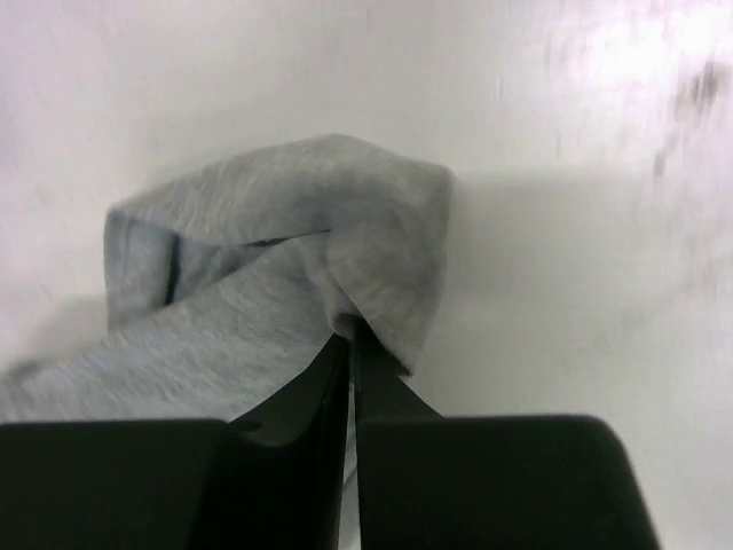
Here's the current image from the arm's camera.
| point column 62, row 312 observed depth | 21.3 centimeters |
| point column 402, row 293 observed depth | 13.9 centimeters |
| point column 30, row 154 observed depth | 19.3 centimeters |
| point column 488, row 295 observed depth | 13.3 centimeters |
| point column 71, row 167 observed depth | 18.6 centimeters |
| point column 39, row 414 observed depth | 22.9 centimeters |
